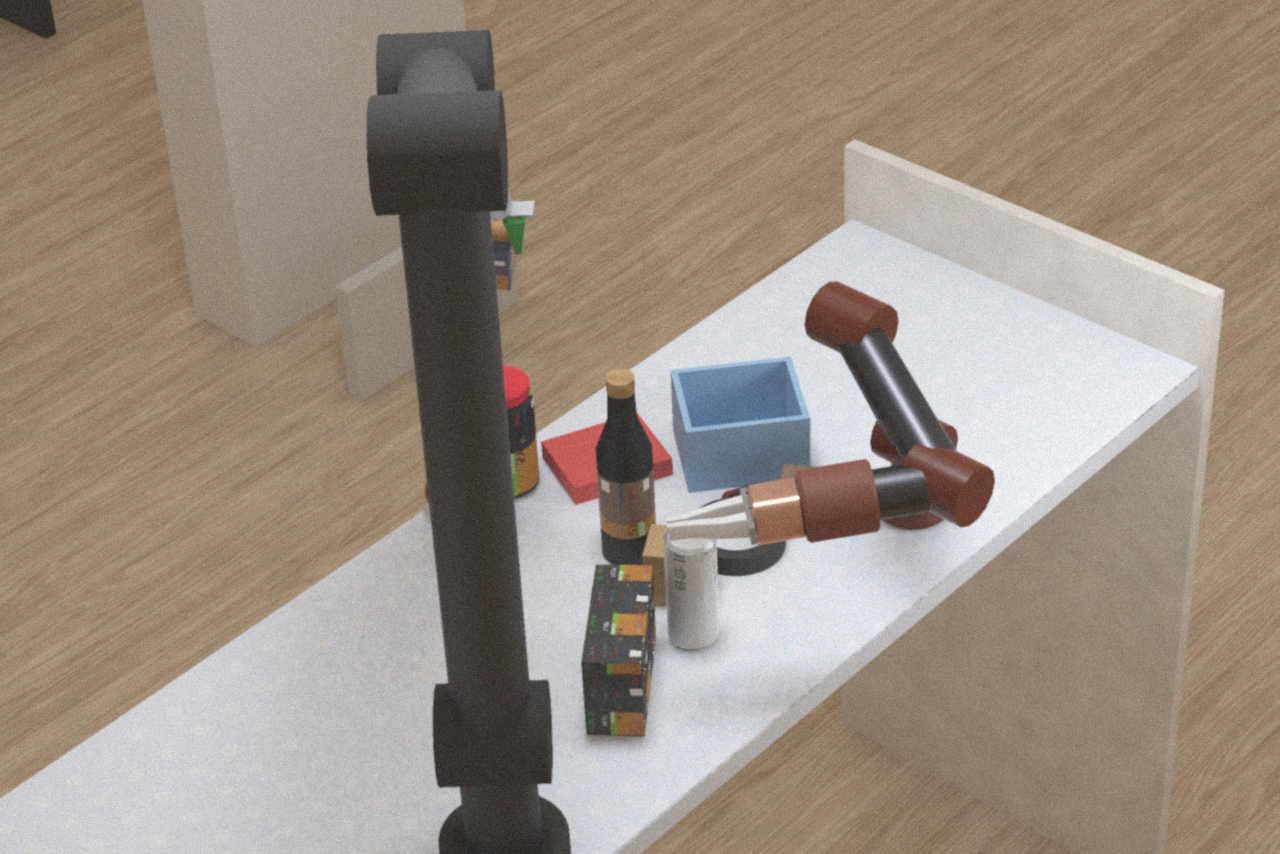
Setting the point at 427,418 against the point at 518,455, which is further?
the point at 518,455

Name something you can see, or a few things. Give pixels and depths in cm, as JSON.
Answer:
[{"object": "bottle", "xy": [624, 475], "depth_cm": 283.7}, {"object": "bin", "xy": [739, 422], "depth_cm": 297.1}]

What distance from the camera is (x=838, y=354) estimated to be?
3.210 m

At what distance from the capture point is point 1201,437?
3214 millimetres

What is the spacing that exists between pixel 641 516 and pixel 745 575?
0.423ft

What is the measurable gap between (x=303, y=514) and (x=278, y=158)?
25.66 inches

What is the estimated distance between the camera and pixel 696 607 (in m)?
2.764

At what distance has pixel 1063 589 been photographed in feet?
11.503

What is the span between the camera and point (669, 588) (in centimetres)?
276.5

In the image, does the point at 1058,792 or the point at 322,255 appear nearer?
the point at 1058,792

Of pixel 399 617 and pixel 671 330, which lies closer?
pixel 399 617

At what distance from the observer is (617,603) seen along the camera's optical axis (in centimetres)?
271.6

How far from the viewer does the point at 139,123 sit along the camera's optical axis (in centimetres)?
544.6

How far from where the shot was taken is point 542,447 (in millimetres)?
3058

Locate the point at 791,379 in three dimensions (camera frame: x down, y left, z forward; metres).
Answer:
(-0.053, -0.169, 3.030)

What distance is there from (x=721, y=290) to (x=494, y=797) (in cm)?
249.6

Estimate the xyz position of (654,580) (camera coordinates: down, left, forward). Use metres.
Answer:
(0.160, -0.015, 2.837)

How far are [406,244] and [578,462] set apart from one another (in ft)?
2.922
